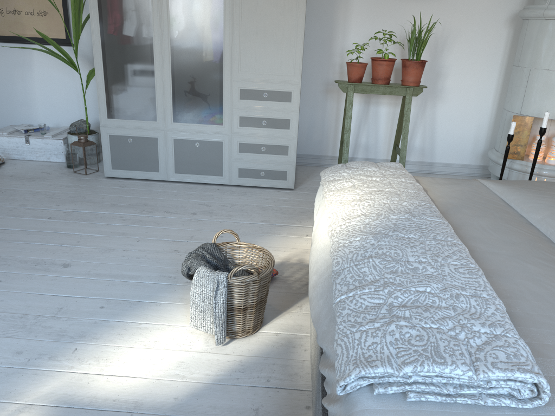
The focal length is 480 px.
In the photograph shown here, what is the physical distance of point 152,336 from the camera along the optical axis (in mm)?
1883

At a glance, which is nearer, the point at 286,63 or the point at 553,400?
the point at 553,400

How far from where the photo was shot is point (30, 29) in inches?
155

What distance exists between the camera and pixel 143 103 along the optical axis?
5.80 metres

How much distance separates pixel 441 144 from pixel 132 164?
2.56 meters

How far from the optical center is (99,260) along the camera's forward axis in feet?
7.99

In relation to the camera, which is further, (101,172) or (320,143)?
(320,143)

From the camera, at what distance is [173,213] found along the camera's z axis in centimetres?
305

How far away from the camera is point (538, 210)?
1.72m

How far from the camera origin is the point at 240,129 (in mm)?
3432

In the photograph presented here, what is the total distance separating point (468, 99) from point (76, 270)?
3.28m

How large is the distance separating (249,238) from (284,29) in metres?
1.43

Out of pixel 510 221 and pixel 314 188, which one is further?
pixel 314 188

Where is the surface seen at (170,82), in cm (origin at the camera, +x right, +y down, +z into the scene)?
(-74, -93, 334)

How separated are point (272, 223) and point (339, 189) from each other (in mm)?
1158

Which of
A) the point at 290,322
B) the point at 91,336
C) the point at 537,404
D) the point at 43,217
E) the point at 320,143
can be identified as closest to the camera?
the point at 537,404

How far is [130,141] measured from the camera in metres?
3.51

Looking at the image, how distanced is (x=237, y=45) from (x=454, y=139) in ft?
6.72

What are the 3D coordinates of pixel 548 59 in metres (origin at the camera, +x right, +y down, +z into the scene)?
(1.81, -1.05, 3.21)

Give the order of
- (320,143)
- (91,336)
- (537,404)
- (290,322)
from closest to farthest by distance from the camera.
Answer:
(537,404) < (91,336) < (290,322) < (320,143)

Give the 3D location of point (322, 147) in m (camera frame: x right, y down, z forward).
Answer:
(0.40, -0.61, 4.20)

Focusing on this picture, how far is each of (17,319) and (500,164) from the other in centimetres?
329

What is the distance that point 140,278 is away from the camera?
229cm
